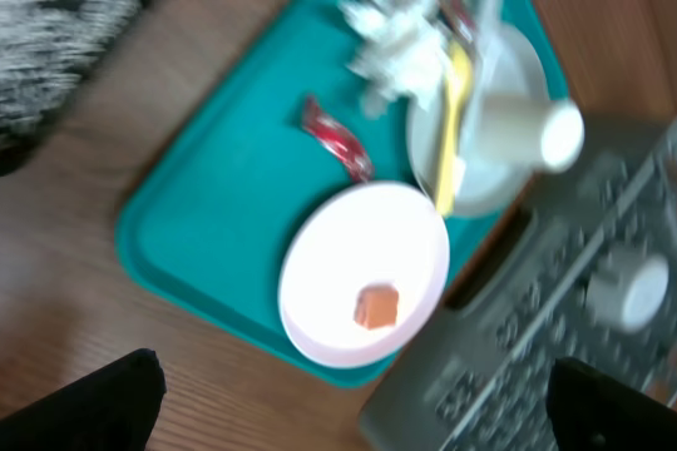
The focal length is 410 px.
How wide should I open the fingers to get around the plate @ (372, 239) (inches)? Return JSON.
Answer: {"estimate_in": 7.3}
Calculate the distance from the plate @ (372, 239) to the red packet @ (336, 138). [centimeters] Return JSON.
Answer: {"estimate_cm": 10.9}
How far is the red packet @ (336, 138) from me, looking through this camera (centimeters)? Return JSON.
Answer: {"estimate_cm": 33.7}
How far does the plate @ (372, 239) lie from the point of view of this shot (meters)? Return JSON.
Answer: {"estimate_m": 0.396}
